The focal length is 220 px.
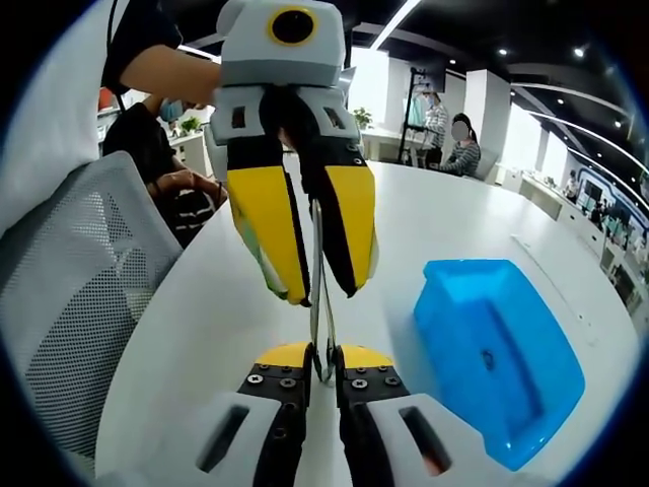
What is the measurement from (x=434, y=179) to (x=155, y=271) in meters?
0.715

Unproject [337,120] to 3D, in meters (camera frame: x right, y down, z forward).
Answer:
(0.006, -0.068, 0.100)

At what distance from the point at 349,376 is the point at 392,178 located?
541 mm

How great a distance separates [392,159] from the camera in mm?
2412

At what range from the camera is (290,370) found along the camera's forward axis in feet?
0.256

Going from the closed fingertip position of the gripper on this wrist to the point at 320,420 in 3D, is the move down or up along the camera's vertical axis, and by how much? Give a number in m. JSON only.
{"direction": "down", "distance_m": 0.045}

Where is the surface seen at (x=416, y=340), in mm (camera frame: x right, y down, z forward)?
(74, 76, 153)

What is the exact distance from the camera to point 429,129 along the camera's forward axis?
1489 millimetres

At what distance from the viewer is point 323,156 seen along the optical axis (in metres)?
0.082

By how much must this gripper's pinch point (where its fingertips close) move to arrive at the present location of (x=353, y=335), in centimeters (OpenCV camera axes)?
(1.8, 0.7, 3.2)

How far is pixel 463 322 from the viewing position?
10.5 centimetres

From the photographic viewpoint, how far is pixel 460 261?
0.156m

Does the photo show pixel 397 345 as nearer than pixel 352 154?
No

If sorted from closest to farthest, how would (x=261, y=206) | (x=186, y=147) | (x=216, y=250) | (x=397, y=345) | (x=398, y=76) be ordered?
(x=261, y=206) → (x=397, y=345) → (x=216, y=250) → (x=186, y=147) → (x=398, y=76)

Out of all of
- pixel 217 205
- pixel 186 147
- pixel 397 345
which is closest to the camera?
pixel 397 345

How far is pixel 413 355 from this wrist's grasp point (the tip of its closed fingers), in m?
0.069

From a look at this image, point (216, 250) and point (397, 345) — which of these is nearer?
point (397, 345)

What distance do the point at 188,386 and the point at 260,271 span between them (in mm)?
134

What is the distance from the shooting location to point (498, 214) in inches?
16.19

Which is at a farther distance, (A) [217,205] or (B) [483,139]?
(B) [483,139]

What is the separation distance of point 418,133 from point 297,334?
7.254ft

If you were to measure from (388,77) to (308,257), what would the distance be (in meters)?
4.441

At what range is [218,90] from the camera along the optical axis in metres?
0.091

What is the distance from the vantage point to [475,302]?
0.584 ft

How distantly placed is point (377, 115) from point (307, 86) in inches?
166.68

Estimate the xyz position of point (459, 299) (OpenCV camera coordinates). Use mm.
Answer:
(130, 51, 175)

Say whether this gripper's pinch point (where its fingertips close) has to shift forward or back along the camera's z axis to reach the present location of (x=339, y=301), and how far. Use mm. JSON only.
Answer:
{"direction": "forward", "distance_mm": 60}
